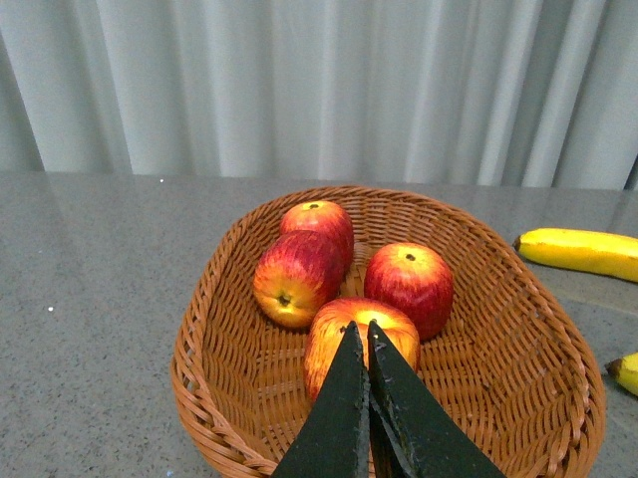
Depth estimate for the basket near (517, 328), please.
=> Roughly 27.3 centimetres.
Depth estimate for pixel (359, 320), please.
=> Roughly 22.9 centimetres.
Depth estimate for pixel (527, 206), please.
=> Roughly 57.0 centimetres.
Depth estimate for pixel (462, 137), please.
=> Roughly 63.1 centimetres.
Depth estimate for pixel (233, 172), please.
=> Roughly 65.5 centimetres.
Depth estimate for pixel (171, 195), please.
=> Roughly 57.7 centimetres.
